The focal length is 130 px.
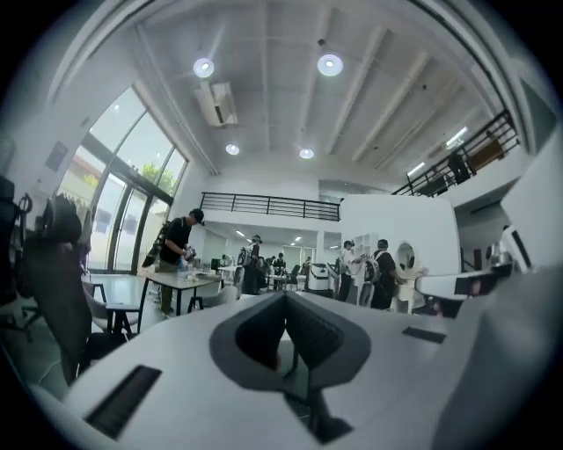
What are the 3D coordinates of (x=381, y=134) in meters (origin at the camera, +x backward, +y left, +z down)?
(-3.958, -3.964, -3.725)

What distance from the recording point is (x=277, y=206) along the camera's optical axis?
5.361 m

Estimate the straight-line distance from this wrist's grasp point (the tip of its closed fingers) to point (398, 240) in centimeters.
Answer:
319.5

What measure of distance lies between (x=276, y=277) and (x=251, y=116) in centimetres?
591.2

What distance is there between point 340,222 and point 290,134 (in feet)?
13.841

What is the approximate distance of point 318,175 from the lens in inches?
224.55

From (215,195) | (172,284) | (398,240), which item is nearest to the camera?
(172,284)

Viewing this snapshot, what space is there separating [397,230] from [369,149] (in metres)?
4.679

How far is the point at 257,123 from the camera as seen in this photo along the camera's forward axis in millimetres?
4295

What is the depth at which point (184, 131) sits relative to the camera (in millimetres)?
3216

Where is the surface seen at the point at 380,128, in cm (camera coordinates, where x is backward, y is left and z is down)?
(-360.8, -364.4, -365.3)

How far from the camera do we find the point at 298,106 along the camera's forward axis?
3662mm

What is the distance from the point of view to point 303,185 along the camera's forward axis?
222.32 inches

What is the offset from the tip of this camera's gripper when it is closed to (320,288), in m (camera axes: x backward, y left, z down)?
(-3.642, -1.145, 1.871)

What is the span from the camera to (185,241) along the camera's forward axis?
5.766 feet

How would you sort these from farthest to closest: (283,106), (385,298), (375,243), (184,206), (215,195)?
(215,195), (184,206), (283,106), (375,243), (385,298)

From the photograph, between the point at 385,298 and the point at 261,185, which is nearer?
the point at 385,298

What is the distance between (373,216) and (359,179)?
11.297ft

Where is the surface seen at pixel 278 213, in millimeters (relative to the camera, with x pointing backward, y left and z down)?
(-5299, 183, -523)

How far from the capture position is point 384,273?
5.779ft

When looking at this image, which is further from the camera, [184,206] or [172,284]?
[184,206]

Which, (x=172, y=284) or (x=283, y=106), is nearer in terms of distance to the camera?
(x=172, y=284)

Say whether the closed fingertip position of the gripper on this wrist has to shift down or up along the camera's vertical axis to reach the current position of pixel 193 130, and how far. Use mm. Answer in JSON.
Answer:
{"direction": "up", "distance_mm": 3359}

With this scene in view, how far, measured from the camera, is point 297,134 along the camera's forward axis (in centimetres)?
480.9

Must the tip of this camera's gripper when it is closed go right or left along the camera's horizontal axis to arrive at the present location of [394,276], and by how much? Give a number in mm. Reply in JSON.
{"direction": "right", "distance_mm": 1788}

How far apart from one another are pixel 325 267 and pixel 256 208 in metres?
3.429

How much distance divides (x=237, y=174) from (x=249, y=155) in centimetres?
118.2
